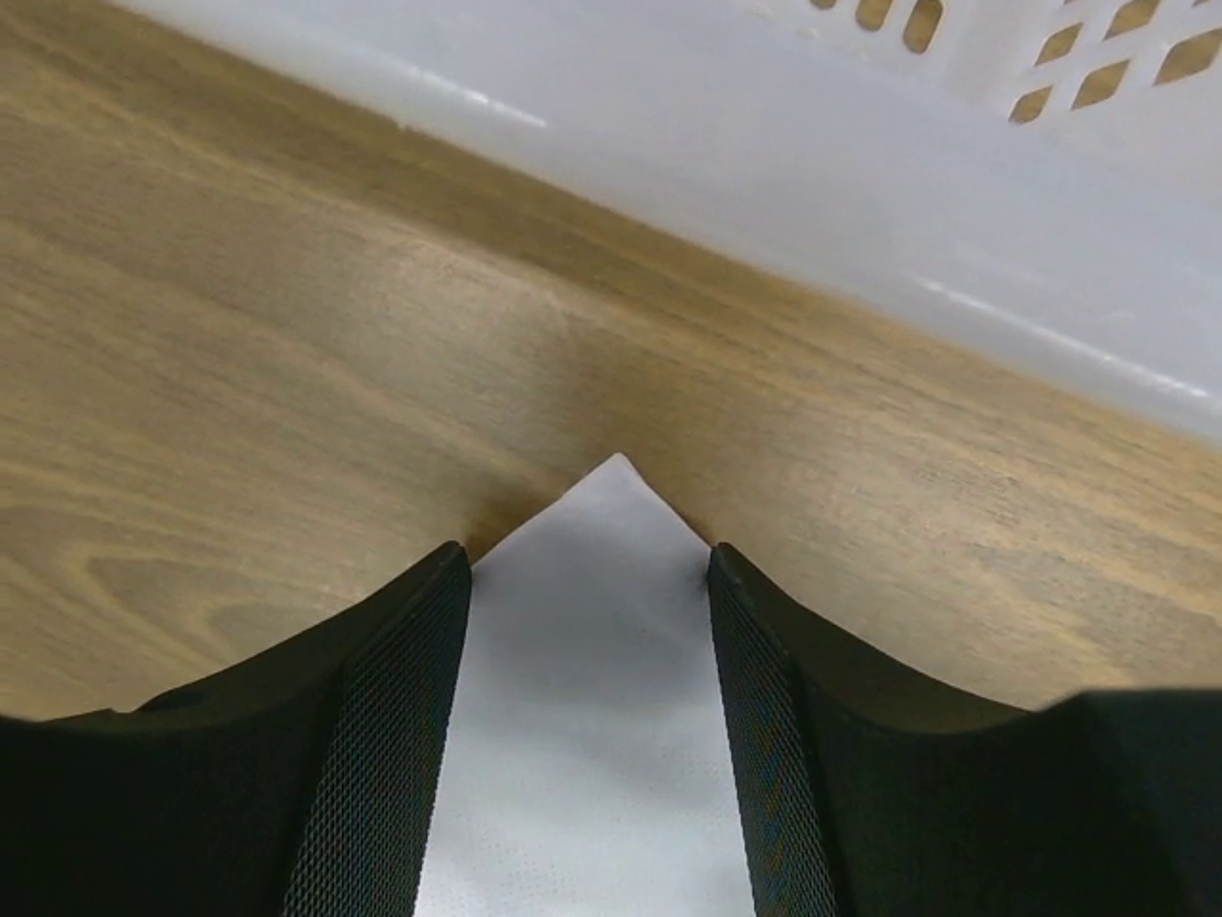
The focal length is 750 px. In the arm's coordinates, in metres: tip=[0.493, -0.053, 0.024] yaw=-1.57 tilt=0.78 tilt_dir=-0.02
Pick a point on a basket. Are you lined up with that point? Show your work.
Basket: pixel (995, 170)
Where the gripper would land if lowered vertically: (584, 557)
Gap right in the picture ≈ 0.079 m
Gap up in the picture ≈ 0.075 m
Picture right, in the arm's axes = (cos(yaw), sin(yaw)) = (cos(-1.57), sin(-1.57)) = (0.001, -1.000)
Picture up, in the arm's axes = (-sin(yaw), cos(yaw)) = (1.000, 0.001)
Move = gap right × picture right + gap up × picture up = 0.079 × (0.001, -1.000) + 0.075 × (1.000, 0.001) = (0.075, -0.079) m
Target = tip + move = (0.493, -0.053) + (0.075, -0.079) = (0.568, -0.132) m
Distance to move = √(0.075² + (-0.079)²) = 0.109 m
Lined up (within 0.02 m)? 0.109 ≥ 0.02, so no
